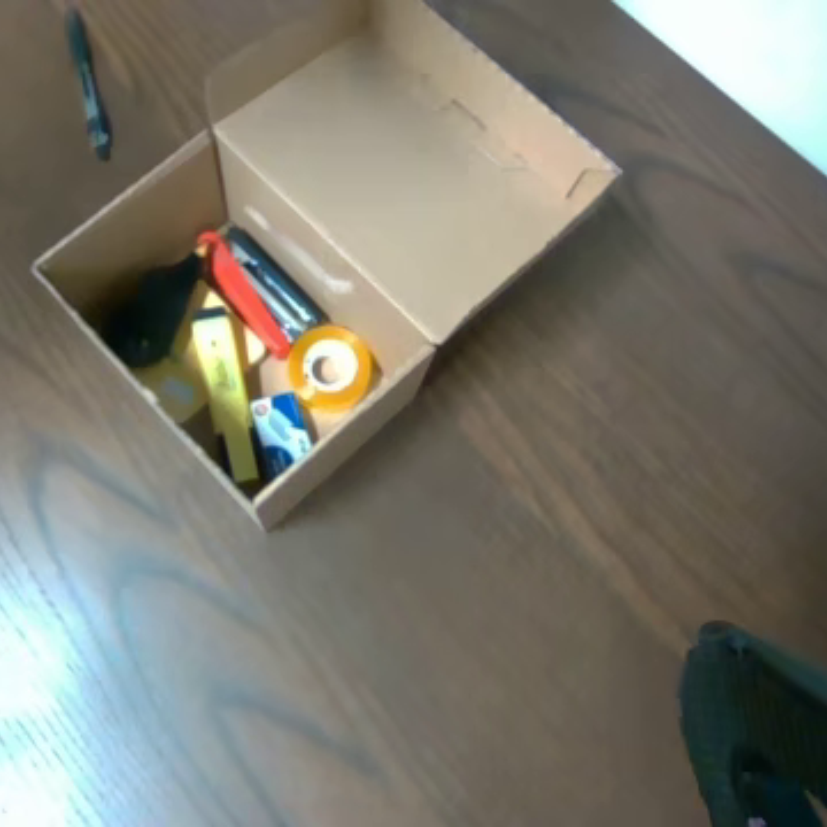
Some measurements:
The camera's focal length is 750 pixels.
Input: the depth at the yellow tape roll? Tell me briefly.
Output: The camera is 0.499 m from the yellow tape roll.
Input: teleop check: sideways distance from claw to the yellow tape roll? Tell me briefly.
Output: Maybe 0.007 m to the right.
